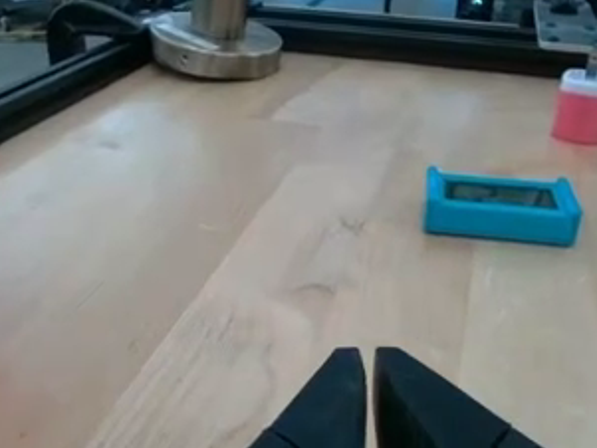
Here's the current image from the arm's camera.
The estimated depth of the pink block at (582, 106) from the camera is 34.9 centimeters.
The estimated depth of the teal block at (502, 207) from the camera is 26.1 centimeters.
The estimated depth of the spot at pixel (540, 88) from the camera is 44.6 centimeters.
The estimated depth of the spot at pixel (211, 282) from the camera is 23.3 centimeters.
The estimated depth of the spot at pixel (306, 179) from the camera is 31.2 centimeters.
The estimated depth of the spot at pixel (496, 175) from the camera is 32.1 centimeters.
